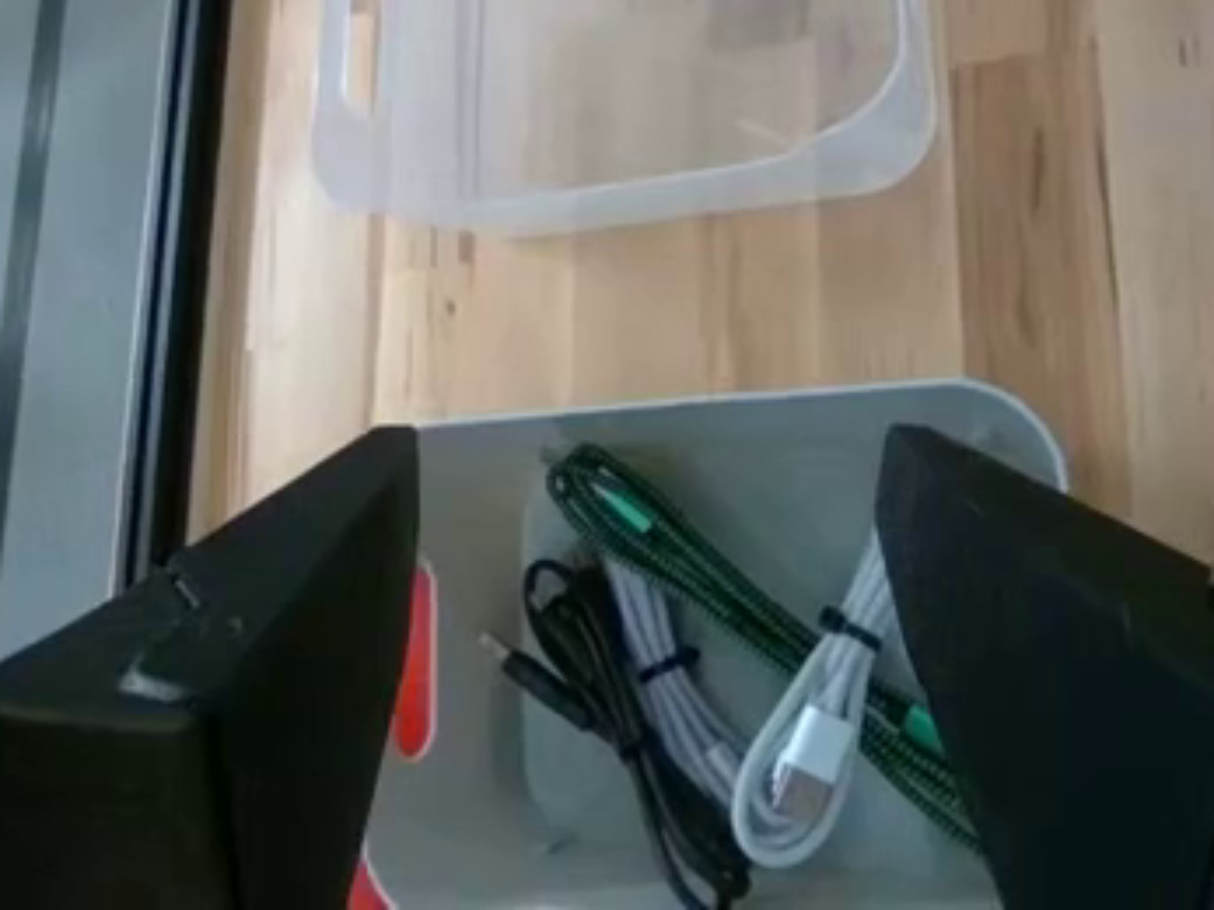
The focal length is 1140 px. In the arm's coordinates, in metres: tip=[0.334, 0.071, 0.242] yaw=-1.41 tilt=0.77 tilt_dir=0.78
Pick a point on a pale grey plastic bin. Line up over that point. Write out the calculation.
Pale grey plastic bin: pixel (505, 827)
Going straight down, the gripper lands at: (1049, 553)
Gap right in the image ≈ -0.170 m
Gap up in the image ≈ -0.085 m
Image right, in the arm's axes = (cos(yaw), sin(yaw)) = (cos(-1.41), sin(-1.41)) = (0.160, -0.987)
Image up, in the arm's axes = (-sin(yaw), cos(yaw)) = (0.987, 0.160)
Move = gap right * image right + gap up * image up = -0.170 * (0.160, -0.987) + (-0.085) * (0.987, 0.160) = (-0.111, 0.154) m
Goal = tip + move = (0.334, 0.071) + (-0.111, 0.154) = (0.223, 0.225) m
Distance to move = sqrt((-0.111)^2 + 0.154^2) = 0.190 m
Lined up already (within 0.02 m)? 0.190 >= 0.02, so no
